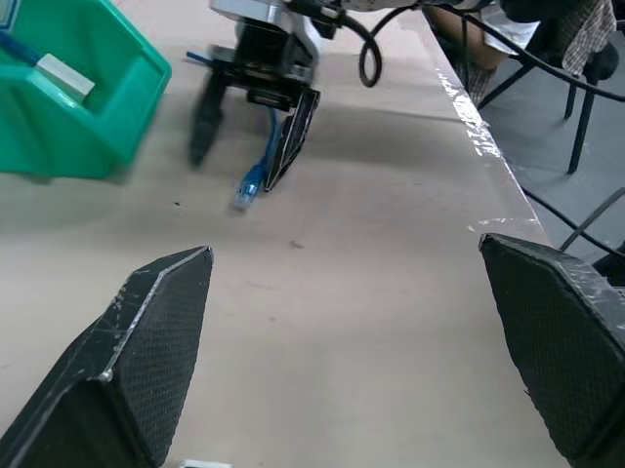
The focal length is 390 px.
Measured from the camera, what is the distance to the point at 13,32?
276 mm

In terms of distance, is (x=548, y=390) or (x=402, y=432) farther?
(x=402, y=432)

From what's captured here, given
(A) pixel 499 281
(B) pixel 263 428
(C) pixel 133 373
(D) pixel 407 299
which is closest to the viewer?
(C) pixel 133 373

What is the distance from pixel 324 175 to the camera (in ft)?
0.905

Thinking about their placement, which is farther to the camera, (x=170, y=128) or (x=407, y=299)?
(x=170, y=128)

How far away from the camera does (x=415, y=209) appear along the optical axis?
0.864ft

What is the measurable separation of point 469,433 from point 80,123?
0.854ft

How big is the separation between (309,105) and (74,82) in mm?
184

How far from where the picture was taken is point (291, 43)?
0.822 ft

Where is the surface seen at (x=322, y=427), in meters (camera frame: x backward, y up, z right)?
(-0.164, -0.084, 0.005)

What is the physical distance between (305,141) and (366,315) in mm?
155

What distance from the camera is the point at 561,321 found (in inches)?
2.71

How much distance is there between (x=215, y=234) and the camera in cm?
23.0

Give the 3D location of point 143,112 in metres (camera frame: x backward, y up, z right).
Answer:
(-0.276, 0.089, -0.122)

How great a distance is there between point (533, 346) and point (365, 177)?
0.212 meters

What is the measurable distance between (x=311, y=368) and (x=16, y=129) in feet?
0.721

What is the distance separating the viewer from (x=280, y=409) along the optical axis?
0.167m

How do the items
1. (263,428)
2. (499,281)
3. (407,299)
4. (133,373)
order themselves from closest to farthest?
(133,373), (499,281), (263,428), (407,299)

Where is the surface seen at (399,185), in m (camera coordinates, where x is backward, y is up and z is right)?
(-0.278, 0.036, 0.064)

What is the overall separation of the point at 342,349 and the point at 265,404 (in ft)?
0.148

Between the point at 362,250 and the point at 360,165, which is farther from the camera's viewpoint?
the point at 360,165

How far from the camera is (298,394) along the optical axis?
17.3 centimetres

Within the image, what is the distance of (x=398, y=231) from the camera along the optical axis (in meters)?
0.246
